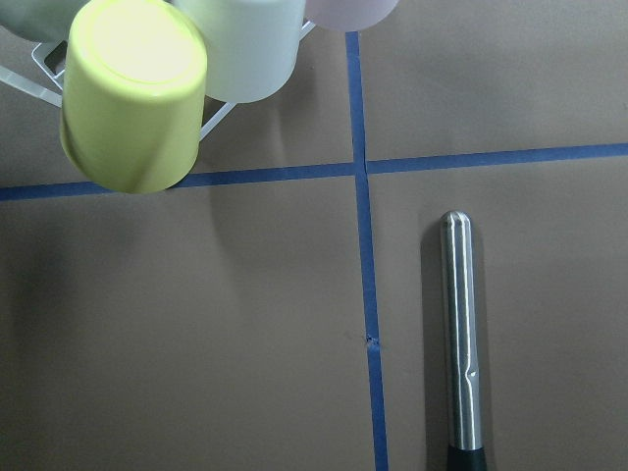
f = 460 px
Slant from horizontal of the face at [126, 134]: 63°
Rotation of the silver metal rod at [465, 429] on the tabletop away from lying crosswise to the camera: 87°
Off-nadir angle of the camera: 1°
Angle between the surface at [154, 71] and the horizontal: 27°
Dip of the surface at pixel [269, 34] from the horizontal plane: 76°
